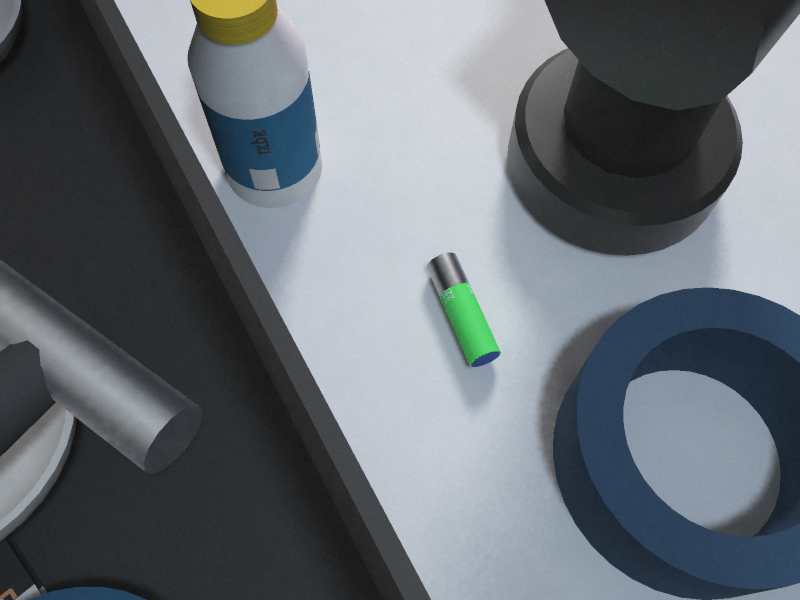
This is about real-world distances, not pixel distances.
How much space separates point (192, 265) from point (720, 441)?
23.9cm

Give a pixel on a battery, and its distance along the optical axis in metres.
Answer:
[463, 310], 0.343 metres

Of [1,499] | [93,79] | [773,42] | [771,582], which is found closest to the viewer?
[773,42]

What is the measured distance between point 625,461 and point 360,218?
0.17m

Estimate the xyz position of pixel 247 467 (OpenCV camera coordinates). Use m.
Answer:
(-0.061, 0.067, 0.327)

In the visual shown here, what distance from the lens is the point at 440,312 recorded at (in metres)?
0.36

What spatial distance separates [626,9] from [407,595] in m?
0.20

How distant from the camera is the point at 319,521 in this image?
1.044 feet

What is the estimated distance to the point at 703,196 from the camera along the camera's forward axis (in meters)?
0.34

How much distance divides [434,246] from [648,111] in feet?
0.37

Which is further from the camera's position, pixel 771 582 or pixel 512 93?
pixel 512 93

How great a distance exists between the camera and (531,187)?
1.181 ft

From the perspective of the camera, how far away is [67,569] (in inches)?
12.22

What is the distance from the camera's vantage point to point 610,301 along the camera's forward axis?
1.185 feet

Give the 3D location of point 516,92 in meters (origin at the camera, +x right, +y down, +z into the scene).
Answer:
(0.059, -0.104, 0.408)

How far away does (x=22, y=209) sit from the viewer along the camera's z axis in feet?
1.23

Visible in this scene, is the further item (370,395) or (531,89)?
(531,89)

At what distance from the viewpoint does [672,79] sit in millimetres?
267
